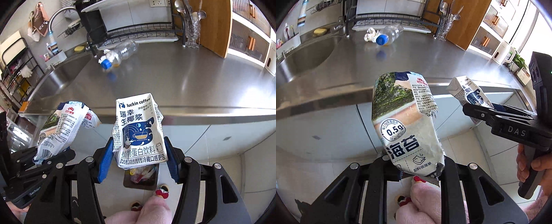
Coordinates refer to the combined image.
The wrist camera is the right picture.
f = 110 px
- How wide is the seaweed packet near (404, 120), for grasping purposes?
[A] 0.9 inches
[B] 0.3 inches
[C] 0.5 inches
[D] 1.6 inches
- D
